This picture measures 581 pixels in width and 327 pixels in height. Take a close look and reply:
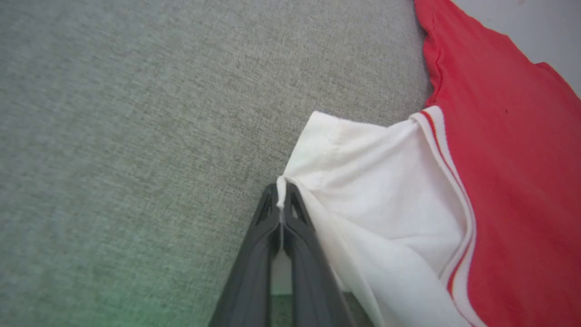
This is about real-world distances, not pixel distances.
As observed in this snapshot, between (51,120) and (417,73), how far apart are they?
0.188 m

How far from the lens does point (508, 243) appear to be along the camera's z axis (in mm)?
124

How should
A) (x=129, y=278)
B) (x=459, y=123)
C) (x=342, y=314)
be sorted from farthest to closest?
(x=459, y=123) → (x=129, y=278) → (x=342, y=314)

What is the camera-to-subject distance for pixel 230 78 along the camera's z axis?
10.3 centimetres

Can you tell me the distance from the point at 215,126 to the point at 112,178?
4.1 centimetres

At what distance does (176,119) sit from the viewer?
0.091 m

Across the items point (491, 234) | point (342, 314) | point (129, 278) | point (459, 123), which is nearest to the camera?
point (342, 314)

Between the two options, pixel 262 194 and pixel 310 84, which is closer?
pixel 262 194

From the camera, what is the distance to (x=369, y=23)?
154 millimetres

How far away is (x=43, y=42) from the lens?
0.285ft

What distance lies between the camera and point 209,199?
3.37 inches

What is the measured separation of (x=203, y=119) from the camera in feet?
0.307

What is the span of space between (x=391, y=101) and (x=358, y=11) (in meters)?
0.079

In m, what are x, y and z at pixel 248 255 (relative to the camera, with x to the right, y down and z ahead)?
(-0.012, 0.028, 0.065)

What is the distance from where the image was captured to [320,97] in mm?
113

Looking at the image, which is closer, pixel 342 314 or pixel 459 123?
pixel 342 314

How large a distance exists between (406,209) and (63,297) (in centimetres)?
14.1

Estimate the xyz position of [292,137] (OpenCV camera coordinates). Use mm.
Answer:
(2, -9, 102)

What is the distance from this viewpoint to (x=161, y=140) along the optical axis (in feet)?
0.285

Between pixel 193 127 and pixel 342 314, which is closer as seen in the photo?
pixel 342 314

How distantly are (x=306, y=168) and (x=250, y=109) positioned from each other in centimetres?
3.7

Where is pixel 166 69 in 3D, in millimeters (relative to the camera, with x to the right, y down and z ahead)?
(-53, -39, 96)

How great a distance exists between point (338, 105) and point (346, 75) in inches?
0.86
